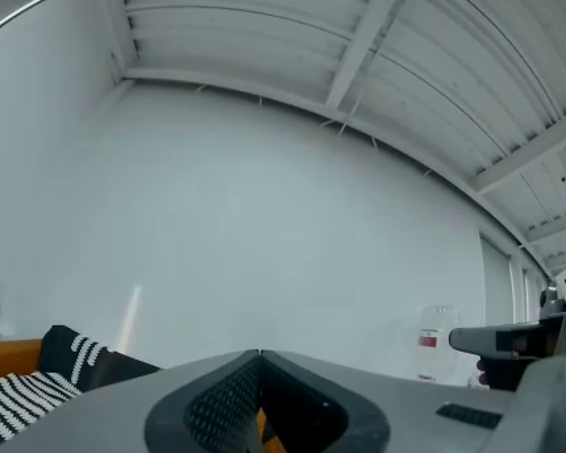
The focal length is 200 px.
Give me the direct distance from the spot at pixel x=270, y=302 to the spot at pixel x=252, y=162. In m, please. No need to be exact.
1.0 m

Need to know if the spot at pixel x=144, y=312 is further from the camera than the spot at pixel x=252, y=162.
no

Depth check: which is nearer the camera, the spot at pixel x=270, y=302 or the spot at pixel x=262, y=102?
the spot at pixel x=270, y=302

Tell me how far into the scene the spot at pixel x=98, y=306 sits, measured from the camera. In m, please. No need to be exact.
0.8 m

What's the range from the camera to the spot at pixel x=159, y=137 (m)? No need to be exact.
1.3 m

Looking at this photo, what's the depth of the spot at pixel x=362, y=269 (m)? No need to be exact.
1.3 m

